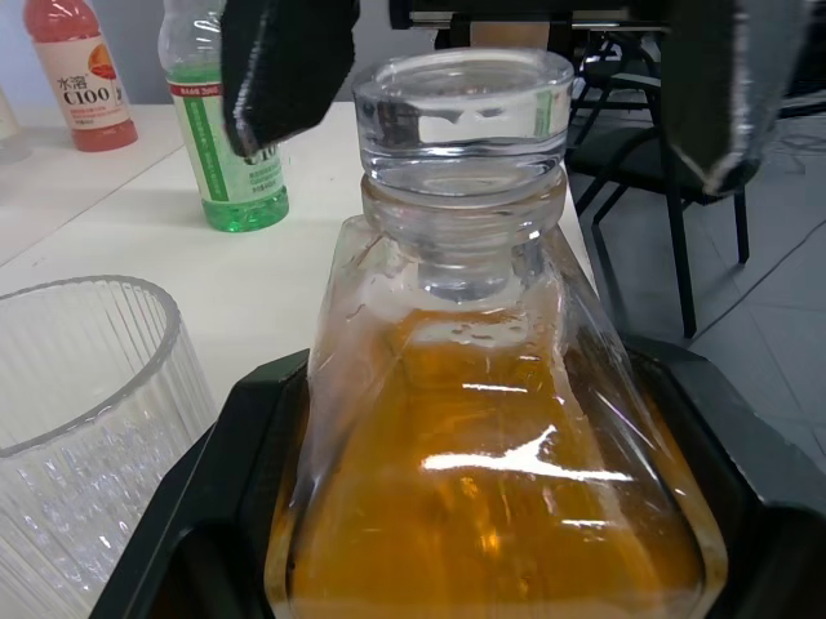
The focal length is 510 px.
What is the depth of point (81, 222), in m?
0.391
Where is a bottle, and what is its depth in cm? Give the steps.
Pixel: (65, 29)
Edges: (51, 83), (110, 58)
Apparent span = √((110 - 51)² + (83 - 58)²) = 64 px
True span ≈ 6.1 cm
Depth = focal length × true span / apparent span = 510 × 6.1 / 64 = 48.6 cm
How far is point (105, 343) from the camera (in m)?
0.154
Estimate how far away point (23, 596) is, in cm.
12.5
